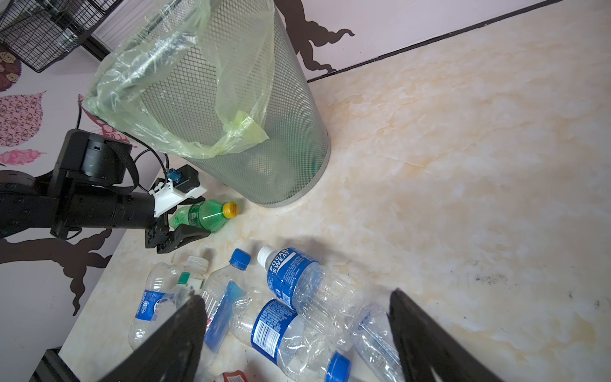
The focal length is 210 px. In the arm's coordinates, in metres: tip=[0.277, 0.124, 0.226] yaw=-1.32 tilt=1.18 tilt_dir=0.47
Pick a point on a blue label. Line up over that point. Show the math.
Blue label: pixel (274, 319)
Where the gripper would land: (374, 332)
Gap right in the picture: about -0.113 m
Gap up in the picture: about 0.017 m
Picture right, in the arm's axes = (cos(yaw), sin(yaw)) = (cos(-1.32), sin(-1.32)) = (0.248, -0.969)
Picture up, in the arm's axes = (-sin(yaw), cos(yaw)) = (0.969, 0.248)
Move = gap right * picture right + gap up * picture up = -0.113 * (0.248, -0.969) + 0.017 * (0.969, 0.248) = (-0.012, 0.114) m
New position = tip + move = (0.277, 0.124) + (-0.012, 0.114) = (0.265, 0.238) m
Distance to move = sqrt((-0.012)^2 + 0.114^2) = 0.115 m
Already lined up (within 0.02 m)? 0.115 >= 0.02, so no
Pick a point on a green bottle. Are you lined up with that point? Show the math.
Green bottle: pixel (207, 215)
Where the gripper would land: (374, 332)
Gap right in the picture: about -0.275 m
Gap up in the picture: about 0.188 m
Picture right, in the arm's axes = (cos(yaw), sin(yaw)) = (cos(-1.32), sin(-1.32)) = (0.248, -0.969)
Picture up, in the arm's axes = (-sin(yaw), cos(yaw)) = (0.969, 0.248)
Move = gap right * picture right + gap up * picture up = -0.275 * (0.248, -0.969) + 0.188 * (0.969, 0.248) = (0.114, 0.313) m
New position = tip + move = (0.277, 0.124) + (0.114, 0.313) = (0.391, 0.437) m
Distance to move = sqrt(0.114^2 + 0.313^2) = 0.333 m
Lined up (within 0.02 m)? 0.333 >= 0.02, so no
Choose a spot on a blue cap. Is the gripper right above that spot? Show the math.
Blue cap: pixel (240, 258)
Where the gripper would land: (374, 332)
Gap right in the picture: about -0.189 m
Gap up in the picture: about 0.101 m
Picture right, in the arm's axes = (cos(yaw), sin(yaw)) = (cos(-1.32), sin(-1.32)) = (0.248, -0.969)
Picture up, in the arm's axes = (-sin(yaw), cos(yaw)) = (0.969, 0.248)
Move = gap right * picture right + gap up * picture up = -0.189 * (0.248, -0.969) + 0.101 * (0.969, 0.248) = (0.051, 0.208) m
New position = tip + move = (0.277, 0.124) + (0.051, 0.208) = (0.328, 0.332) m
Distance to move = sqrt(0.051^2 + 0.208^2) = 0.214 m
Lined up (within 0.02 m)? 0.214 >= 0.02, so no
